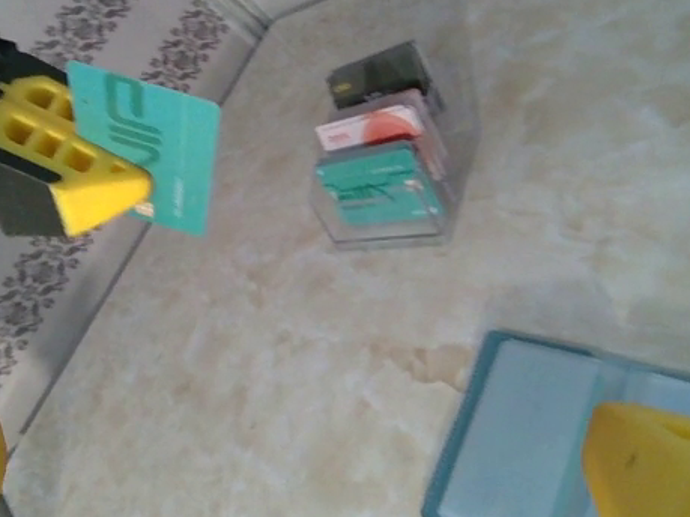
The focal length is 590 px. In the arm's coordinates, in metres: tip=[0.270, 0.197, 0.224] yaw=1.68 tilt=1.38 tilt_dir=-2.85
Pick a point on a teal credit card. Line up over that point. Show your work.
Teal credit card: at (160, 128)
Where the gripper would land: below the picture
Error right in the picture ≈ -0.054 m
Error up in the picture ≈ 0.132 m
Picture right, in the arm's axes = (cos(yaw), sin(yaw)) = (cos(1.68), sin(1.68)) = (-0.109, 0.994)
Picture up, in the arm's axes = (-sin(yaw), cos(yaw)) = (-0.994, -0.109)
Move = error right * picture right + error up * picture up = -0.054 * (-0.109, 0.994) + 0.132 * (-0.994, -0.109) = (-0.125, -0.068) m
New position = tip + move = (0.270, 0.197) + (-0.125, -0.068) = (0.145, 0.129) m
Distance to move = sqrt((-0.125)^2 + (-0.068)^2) = 0.142 m
Lined up already (within 0.02 m)? 0.142 >= 0.02, so no
